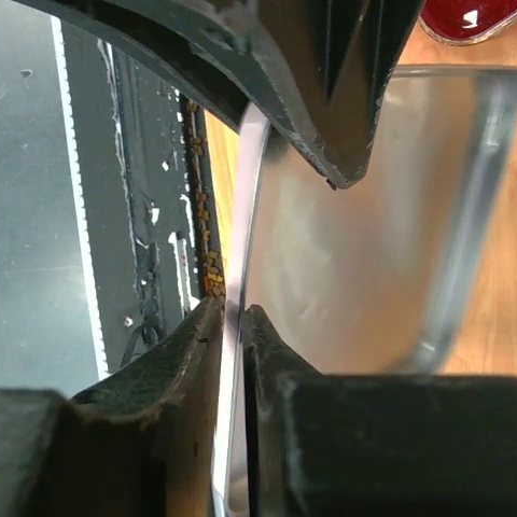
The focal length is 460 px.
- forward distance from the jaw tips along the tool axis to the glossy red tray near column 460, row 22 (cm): 21
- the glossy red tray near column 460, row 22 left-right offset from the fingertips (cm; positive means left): -13
